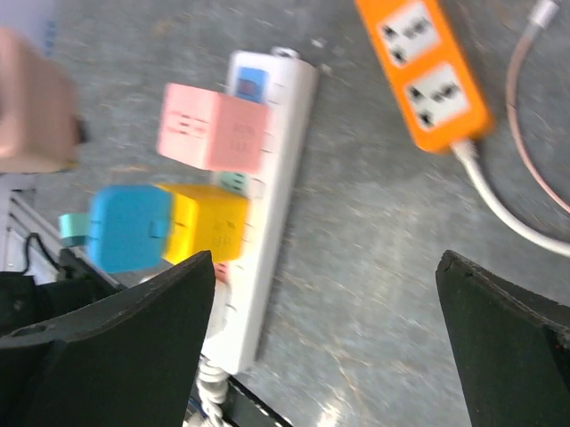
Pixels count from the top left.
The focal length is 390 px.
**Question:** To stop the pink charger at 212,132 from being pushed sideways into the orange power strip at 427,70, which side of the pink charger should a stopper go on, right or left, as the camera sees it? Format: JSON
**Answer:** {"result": "right"}

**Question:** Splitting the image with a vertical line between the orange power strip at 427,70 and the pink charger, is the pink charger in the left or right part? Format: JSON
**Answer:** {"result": "left"}

